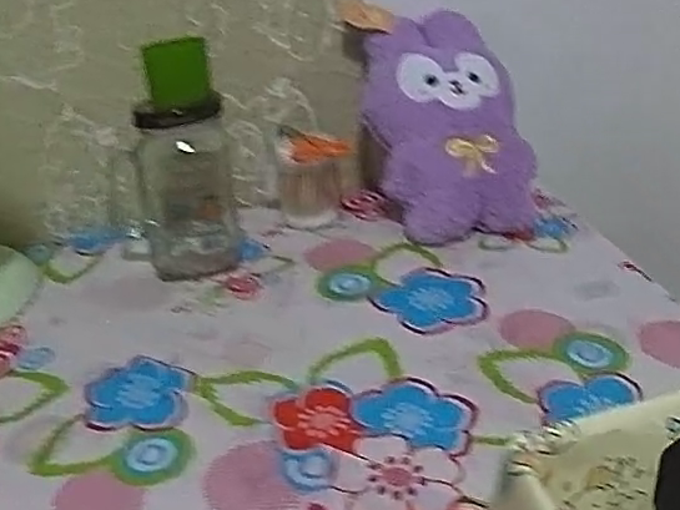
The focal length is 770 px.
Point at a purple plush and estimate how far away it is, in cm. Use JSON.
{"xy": [441, 94], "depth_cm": 62.8}
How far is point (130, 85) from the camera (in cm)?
64.8
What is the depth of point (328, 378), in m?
0.479
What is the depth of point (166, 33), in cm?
63.5
